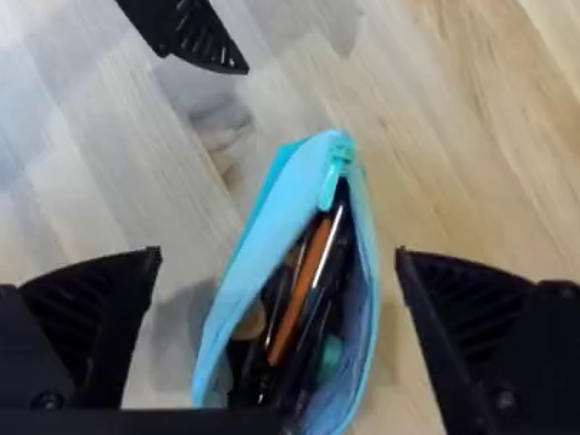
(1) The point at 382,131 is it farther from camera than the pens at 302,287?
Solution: Yes.
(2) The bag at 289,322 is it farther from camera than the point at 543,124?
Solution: No.
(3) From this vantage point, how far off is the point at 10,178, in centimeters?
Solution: 41.2 cm.
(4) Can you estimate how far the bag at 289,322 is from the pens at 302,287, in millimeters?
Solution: 27 mm.
